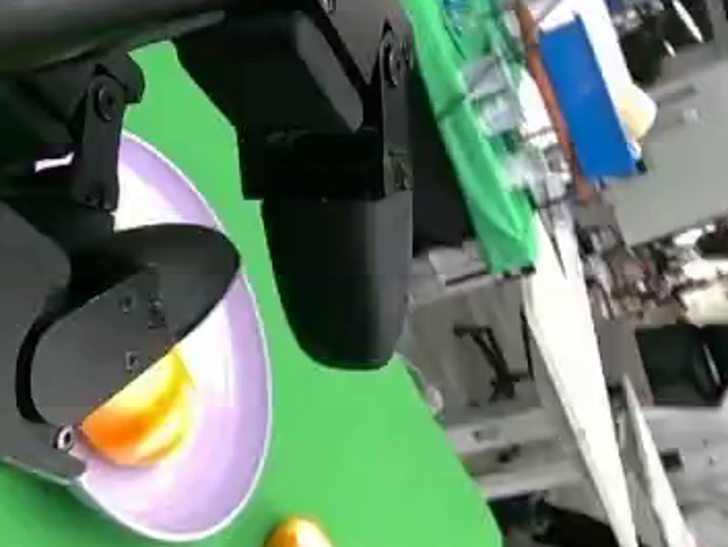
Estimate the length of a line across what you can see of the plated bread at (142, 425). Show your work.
Actual span ≈ 5.3 cm
Edges: (103, 457), (195, 384)
Span in the image = √((195 - 103)² + (457 - 384)²) = 117 px
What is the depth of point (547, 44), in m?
1.14
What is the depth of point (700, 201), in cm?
138.2
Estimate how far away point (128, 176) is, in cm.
42.3
